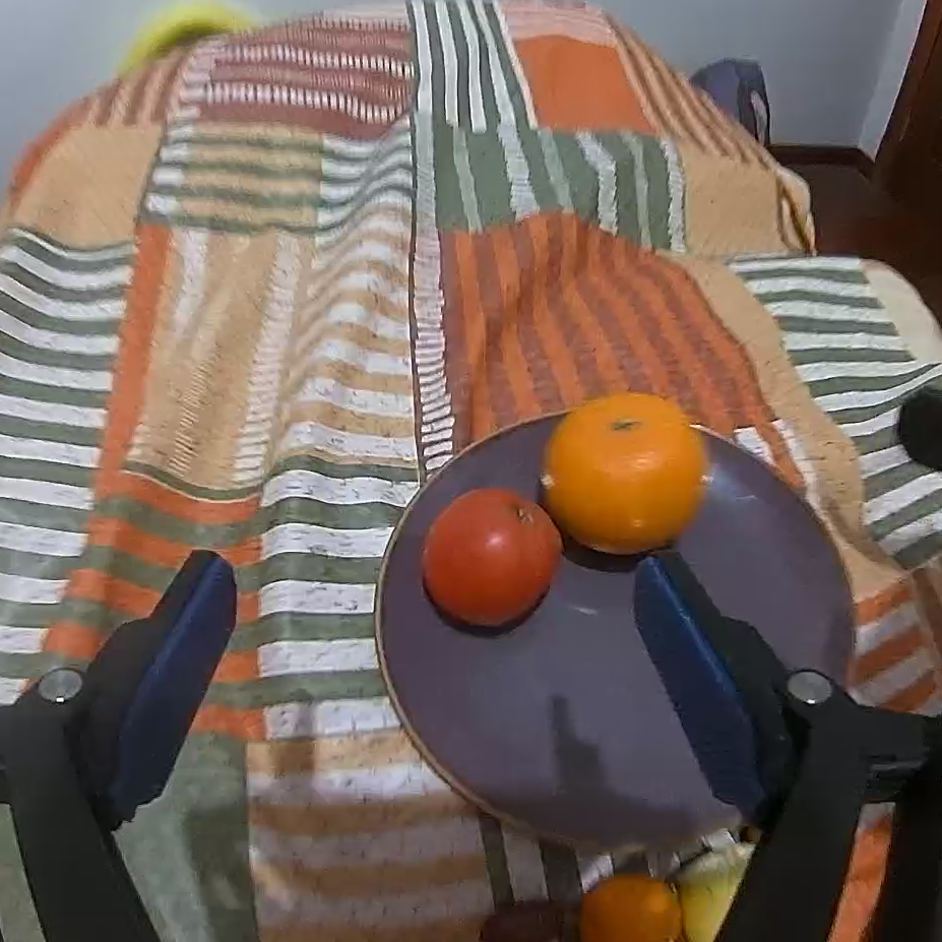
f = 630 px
> Check this for me: is the red tomato seen at (489,548) narrower than 60 millimetres?
Yes.
> Measured from the camera's view, what's the offset of the purple plate seen at (551,723) from the red tomato seen at (489,548) in left/right, up/down and forward/back? Give it in mm.
right by 23 / down by 65 / back by 6
